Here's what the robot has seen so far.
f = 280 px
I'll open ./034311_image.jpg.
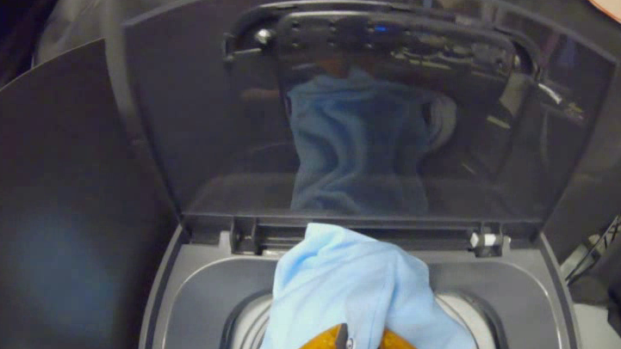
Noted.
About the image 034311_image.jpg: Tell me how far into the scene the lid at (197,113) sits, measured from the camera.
0.191 metres
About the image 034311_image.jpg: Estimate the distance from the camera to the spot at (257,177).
0.225 metres
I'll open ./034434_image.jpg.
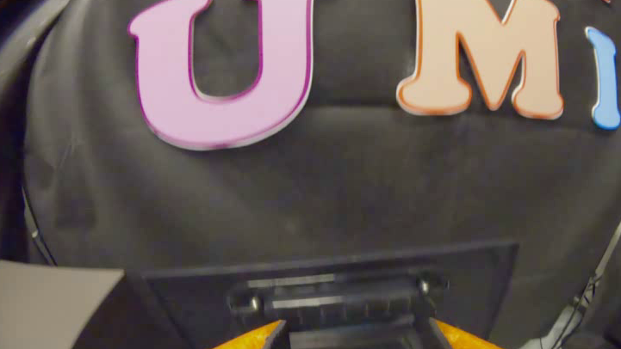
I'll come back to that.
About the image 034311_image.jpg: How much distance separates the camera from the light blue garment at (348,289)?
0.137 metres
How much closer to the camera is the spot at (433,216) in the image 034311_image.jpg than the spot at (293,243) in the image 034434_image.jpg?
0.193 metres
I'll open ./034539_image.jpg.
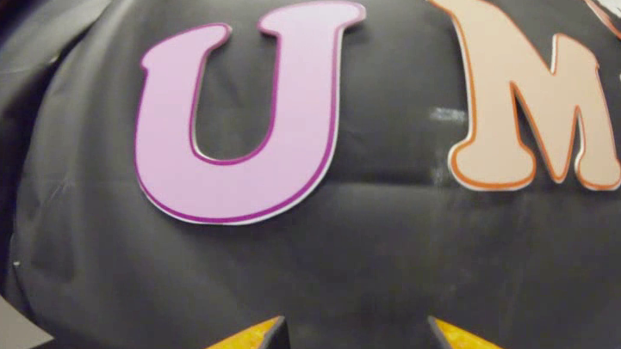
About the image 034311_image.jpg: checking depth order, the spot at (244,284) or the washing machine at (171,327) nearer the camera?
the washing machine at (171,327)
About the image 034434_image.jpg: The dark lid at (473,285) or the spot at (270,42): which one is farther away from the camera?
the spot at (270,42)
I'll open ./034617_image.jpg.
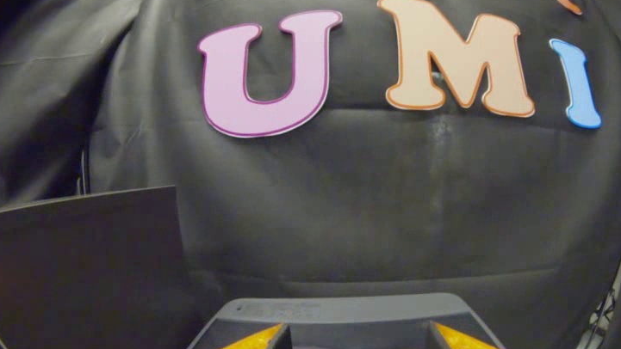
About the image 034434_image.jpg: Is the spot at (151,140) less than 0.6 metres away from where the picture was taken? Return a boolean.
true
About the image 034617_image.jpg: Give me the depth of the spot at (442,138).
0.454 metres
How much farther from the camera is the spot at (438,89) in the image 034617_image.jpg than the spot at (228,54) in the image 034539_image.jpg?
0.150 metres
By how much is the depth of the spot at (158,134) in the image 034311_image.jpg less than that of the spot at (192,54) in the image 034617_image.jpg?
0.316 metres
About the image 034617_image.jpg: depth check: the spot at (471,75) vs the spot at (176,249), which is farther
the spot at (471,75)
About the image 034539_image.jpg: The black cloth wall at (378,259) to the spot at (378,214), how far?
0.047 metres
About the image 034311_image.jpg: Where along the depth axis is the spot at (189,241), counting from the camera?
0.239 metres
